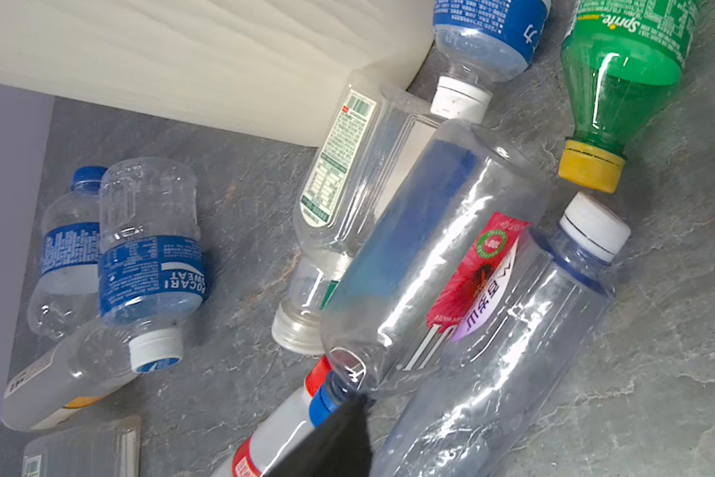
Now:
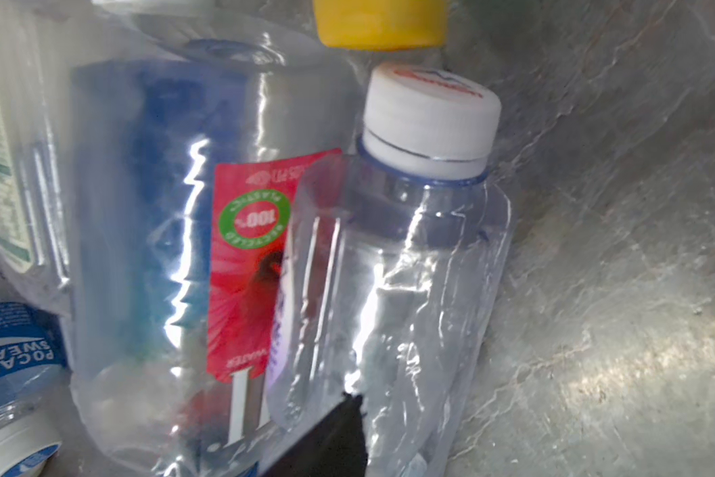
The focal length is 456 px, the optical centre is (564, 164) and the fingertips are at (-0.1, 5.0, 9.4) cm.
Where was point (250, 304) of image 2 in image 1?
[462, 288]
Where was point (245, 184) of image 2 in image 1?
[499, 224]
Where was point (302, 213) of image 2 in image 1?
[526, 249]
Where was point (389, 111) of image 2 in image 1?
[581, 212]
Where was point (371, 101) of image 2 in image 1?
[572, 204]
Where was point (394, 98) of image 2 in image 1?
[585, 207]
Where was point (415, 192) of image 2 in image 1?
[582, 258]
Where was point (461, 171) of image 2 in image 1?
[606, 256]
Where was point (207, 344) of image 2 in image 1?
[436, 300]
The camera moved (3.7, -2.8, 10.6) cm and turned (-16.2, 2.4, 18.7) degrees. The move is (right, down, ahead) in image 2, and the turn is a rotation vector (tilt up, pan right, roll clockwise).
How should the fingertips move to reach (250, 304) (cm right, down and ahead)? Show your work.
In image 1: (462, 288)
Lens distortion: small
Corrected for the turn = (462, 288) rotated by (16.2, -2.4, -18.7) degrees = (470, 187)
Parallax in x = 470 - 250 = 220 px
Pixels from centre = 470 - 564 = -94 px
Depth = (focal length * move right - pixels from centre * move ahead) / parallax = (456 * 3.7 - (-94) * 10.6) / 220 = (1687.2 - (-996.4)) / 220 = 2683.6 / 220 = 12.2 cm
Right of the camera: about -8.4 cm
Down from the camera: about 3.5 cm
From the fingertips = (right, down, depth) - fingertips = (-8.4, 3.5, 12.2) - (-0.1, 5.0, 9.4) = (-8.3, -1.5, 2.8) cm
Between the fingers? no
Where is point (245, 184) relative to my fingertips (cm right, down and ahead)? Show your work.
In image 1: (499, 224)
Lens distortion: small
Corrected for the turn = (499, 224) rotated by (16.2, -2.4, -18.7) degrees = (482, 117)
Parallax in x = 482 - 245 = 237 px
Pixels from centre = 482 - 564 = -82 px
Depth = (focal length * move right - pixels from centre * move ahead) / parallax = (456 * 3.7 - (-82) * 10.6) / 237 = (1687.2 - (-869.2)) / 237 = 2556.4 / 237 = 10.8 cm
Right of the camera = (x - centre x) * depth / focal length = (245 - 564) * 10.8 / 456 = -7.6 cm
Down from the camera = (y - centre y) * depth / focal length = (184 - 164) * 10.8 / 456 = 0.5 cm
From the fingertips = (right, down, depth) - fingertips = (-7.6, 0.5, 10.8) - (-0.1, 5.0, 9.4) = (-7.5, -4.5, 1.4) cm
Between the fingers? no
